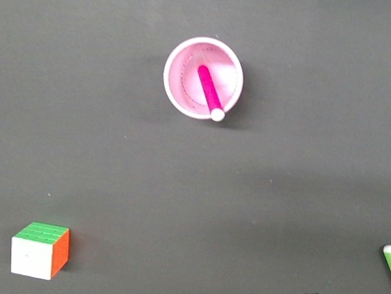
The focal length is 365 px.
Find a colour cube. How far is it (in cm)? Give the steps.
Location: (40, 249)
Edge pixels: (11, 245), (68, 255)
Apparent size = √((68 - 11)² + (255 - 245)²) = 58 px
Real size ≈ 8.4 cm
Distance from the camera = focal length · real size / apparent size = 365 · 8.4 / 58 = 52.9 cm
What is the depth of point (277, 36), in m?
0.484
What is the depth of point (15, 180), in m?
0.563
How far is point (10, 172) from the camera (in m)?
0.559
